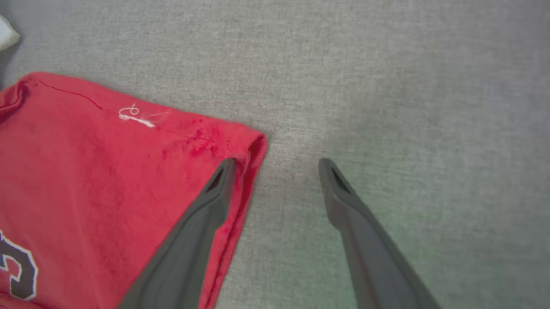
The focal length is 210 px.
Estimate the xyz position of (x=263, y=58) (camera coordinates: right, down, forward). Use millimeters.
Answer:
(-6, -54, 122)

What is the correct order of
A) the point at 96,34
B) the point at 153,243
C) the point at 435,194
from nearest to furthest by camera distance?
the point at 435,194, the point at 153,243, the point at 96,34

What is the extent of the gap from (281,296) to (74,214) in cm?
14.1

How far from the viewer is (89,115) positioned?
0.443 ft

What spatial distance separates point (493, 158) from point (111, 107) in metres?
0.214

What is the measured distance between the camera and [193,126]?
4.73 inches

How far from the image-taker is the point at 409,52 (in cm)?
10.8

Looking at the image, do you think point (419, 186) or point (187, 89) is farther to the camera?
point (187, 89)

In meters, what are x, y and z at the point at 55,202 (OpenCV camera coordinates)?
(-0.150, 0.035, 0.138)

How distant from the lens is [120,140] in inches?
5.10

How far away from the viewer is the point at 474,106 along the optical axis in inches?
3.91

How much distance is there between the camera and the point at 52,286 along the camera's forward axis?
0.435ft

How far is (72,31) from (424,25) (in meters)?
0.246

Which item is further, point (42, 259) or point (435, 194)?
point (42, 259)

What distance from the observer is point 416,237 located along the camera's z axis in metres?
0.099

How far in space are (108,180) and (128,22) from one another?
0.369 ft

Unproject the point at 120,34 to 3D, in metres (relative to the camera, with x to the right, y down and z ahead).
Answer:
(-0.109, -0.084, 0.146)

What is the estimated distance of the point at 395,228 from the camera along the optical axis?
0.101 m

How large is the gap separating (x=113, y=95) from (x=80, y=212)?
0.078 m

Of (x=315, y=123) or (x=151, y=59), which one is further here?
(x=151, y=59)

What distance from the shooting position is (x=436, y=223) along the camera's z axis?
0.098 m

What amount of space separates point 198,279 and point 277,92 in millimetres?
94

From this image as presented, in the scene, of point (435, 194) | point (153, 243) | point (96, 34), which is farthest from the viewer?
point (96, 34)
